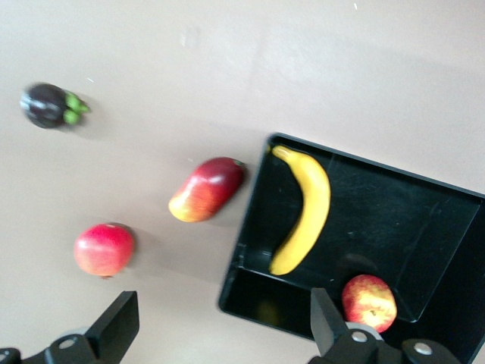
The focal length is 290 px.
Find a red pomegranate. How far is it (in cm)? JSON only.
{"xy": [104, 249], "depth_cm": 42.6}
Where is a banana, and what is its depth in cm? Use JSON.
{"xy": [305, 207], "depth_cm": 39.5}
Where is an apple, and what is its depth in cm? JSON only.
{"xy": [368, 301], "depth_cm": 39.0}
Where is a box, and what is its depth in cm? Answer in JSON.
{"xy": [398, 220], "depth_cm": 42.0}
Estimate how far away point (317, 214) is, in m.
0.39
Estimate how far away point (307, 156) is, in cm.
38.5
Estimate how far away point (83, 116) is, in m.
0.44
